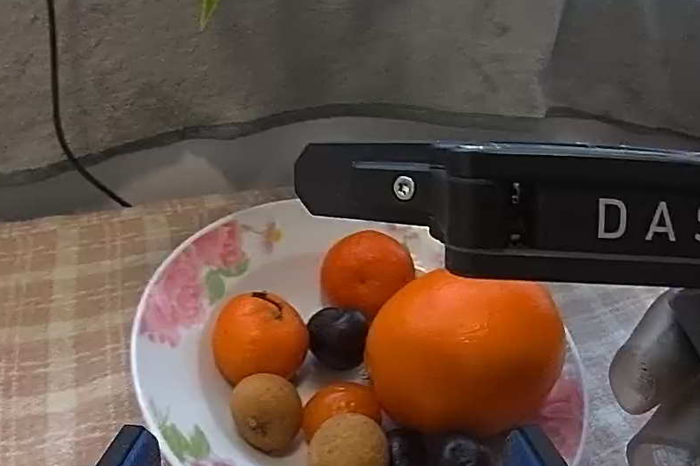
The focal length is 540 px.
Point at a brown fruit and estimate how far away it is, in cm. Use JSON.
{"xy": [349, 443], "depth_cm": 16.2}
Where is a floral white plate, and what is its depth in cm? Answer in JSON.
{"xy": [276, 245], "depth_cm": 24.9}
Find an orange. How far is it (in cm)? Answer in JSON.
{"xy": [466, 356], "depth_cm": 17.2}
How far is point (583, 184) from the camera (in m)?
0.068
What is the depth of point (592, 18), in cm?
33.7
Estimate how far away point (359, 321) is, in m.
0.215
